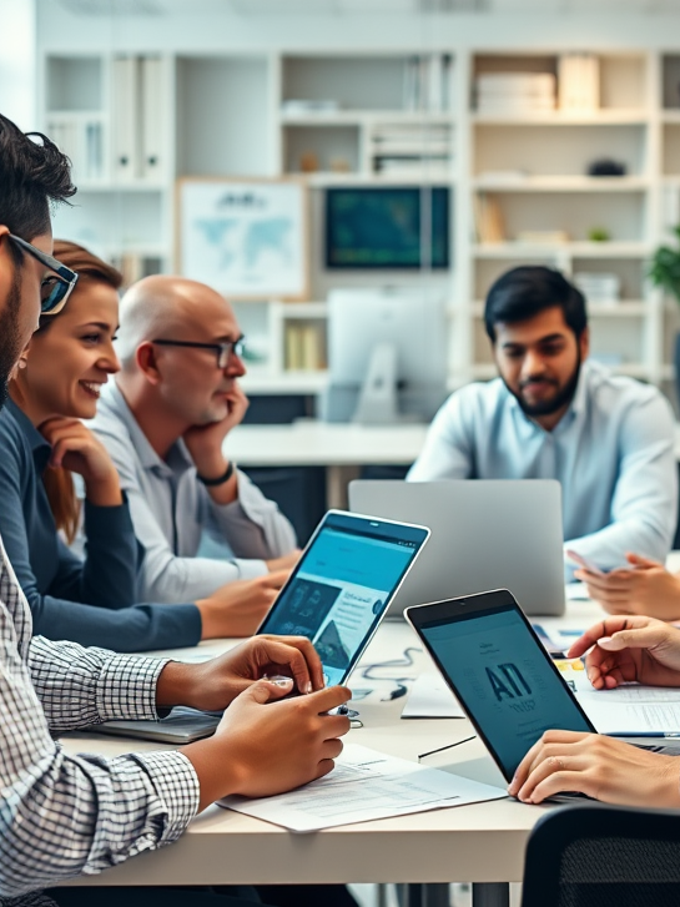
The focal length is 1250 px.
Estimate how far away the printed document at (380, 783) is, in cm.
121.8
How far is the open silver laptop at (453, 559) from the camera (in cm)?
204.7
